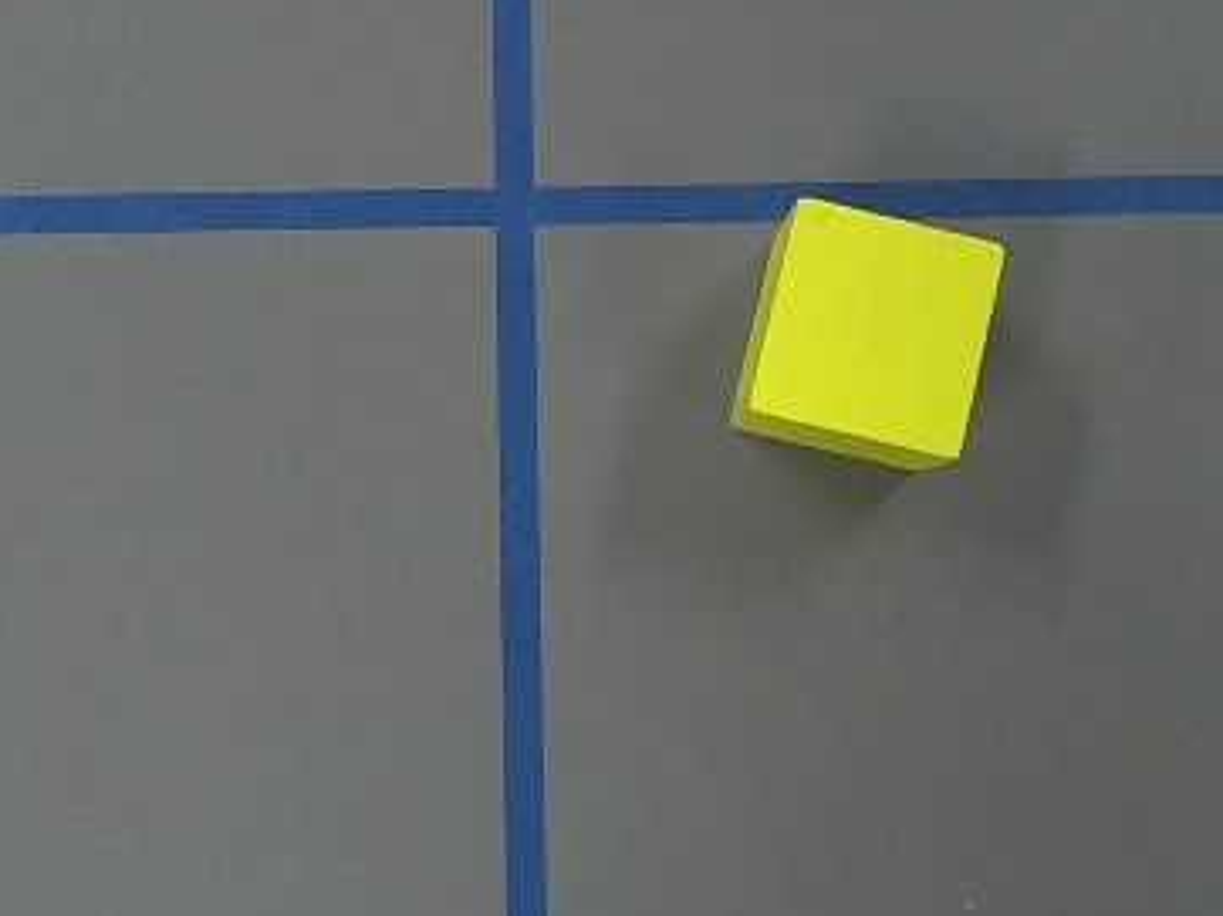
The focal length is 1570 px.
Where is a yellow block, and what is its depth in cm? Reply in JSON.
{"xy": [880, 302], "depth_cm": 35.4}
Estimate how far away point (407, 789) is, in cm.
39.0
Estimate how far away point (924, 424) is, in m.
0.352
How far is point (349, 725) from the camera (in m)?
0.391
